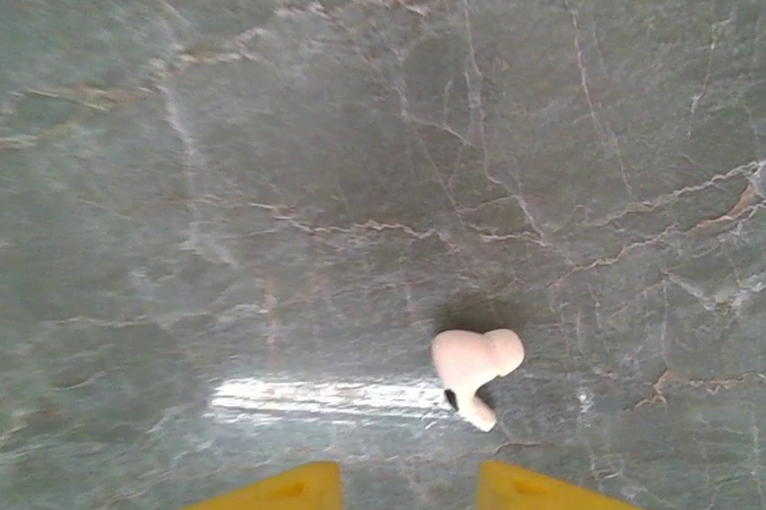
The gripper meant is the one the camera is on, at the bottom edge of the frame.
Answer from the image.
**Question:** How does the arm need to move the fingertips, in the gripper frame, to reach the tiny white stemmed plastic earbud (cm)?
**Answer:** 1.5 centimetres right; 0.1 centimetres up; 3.9 centimetres forward

